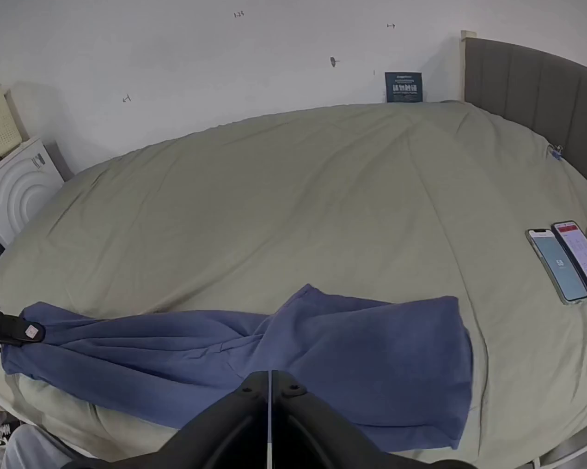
- does pixel (72, 192) sit closer to the lens than pixel (57, 179) does
Answer yes or no.
- Yes.
- does pixel (142, 69) sit closer to the lens than pixel (219, 328) does
Answer yes or no.
- No.
- does pixel (54, 234) sit closer to the lens than pixel (88, 129) does
Answer yes or no.
- Yes.
- Are the camera and pixel (445, 431) separated by more than 0.1 metres? Answer yes or no.
- Yes.
- Distance of pixel (445, 431) relative to pixel (142, 69)?
- 1.503 metres.
- Estimate the true distance between pixel (54, 234) and pixel (57, 179).
- 0.874 metres.
- Pixel (88, 129) from pixel (219, 328), distance?
- 1.529 metres.
